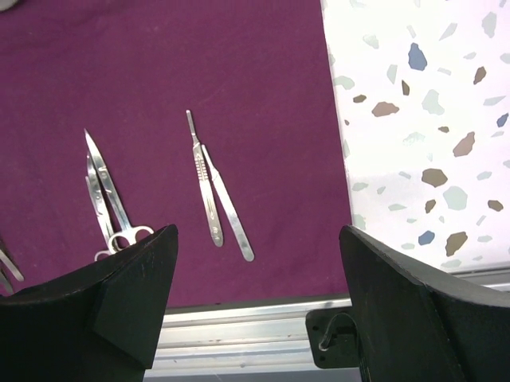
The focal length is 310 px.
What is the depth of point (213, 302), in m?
0.345
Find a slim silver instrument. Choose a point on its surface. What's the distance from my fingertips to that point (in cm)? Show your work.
Where the fingertips would meet: pixel (258, 233), depth: about 14.9 cm
Slim silver instrument: pixel (215, 227), depth: about 31.4 cm
Ahead = object depth - fingertip depth = 31.4 - 14.9 = 16.5 cm
Right of the fingertips: about -4.4 cm
Down from the fingertips: about 1.3 cm
Straight-line distance = sqrt(ahead^2 + right^2 + down^2) = sqrt(16.5^2 + (-4.4)^2 + 1.3^2) = 17.1 cm
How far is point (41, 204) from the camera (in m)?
0.341
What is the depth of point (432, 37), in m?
0.236
